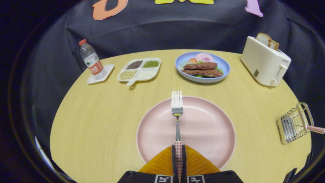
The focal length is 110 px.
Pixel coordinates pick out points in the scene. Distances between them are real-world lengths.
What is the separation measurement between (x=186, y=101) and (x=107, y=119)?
0.745 feet

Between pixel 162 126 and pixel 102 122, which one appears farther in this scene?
pixel 102 122

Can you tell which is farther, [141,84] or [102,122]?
[141,84]

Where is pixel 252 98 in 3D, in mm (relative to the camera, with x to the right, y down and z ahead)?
(276, 19, 244)

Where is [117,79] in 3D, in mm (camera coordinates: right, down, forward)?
(-182, -59, 401)

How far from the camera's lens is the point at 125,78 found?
367 mm

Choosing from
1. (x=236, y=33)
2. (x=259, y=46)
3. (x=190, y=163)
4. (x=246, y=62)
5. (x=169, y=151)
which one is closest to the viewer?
(x=190, y=163)

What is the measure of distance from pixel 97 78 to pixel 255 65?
2.152 ft

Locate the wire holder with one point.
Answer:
[293,123]

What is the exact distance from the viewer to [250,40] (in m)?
0.277

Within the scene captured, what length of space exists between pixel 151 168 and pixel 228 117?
0.191m

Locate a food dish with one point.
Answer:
[203, 66]

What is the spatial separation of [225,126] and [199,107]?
8.1cm

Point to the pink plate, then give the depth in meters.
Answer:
(206, 128), 0.201 meters

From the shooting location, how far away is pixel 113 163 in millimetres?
166

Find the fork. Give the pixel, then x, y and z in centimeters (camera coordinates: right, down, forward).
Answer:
(177, 111), at (2.5, 4.1, 18.2)

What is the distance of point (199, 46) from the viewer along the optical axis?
0.604 metres

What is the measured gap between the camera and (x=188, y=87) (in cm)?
31.5

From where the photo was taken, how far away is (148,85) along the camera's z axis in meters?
0.344

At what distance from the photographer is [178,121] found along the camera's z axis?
0.560 ft

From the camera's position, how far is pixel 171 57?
46.6cm
